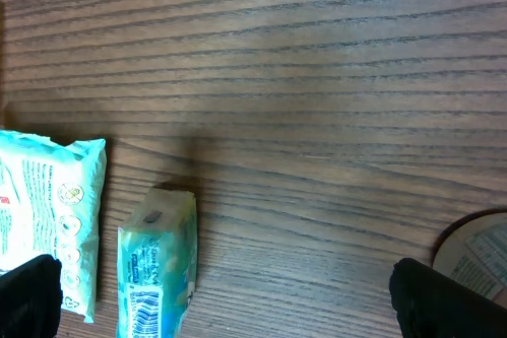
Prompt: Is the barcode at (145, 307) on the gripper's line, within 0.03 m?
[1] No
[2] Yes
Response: 1

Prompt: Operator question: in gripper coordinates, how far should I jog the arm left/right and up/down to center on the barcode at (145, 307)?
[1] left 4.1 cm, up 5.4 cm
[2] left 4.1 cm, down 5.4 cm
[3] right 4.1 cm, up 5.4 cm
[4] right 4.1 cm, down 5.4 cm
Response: 2

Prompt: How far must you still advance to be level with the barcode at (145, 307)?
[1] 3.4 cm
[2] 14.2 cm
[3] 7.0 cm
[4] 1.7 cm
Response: 1

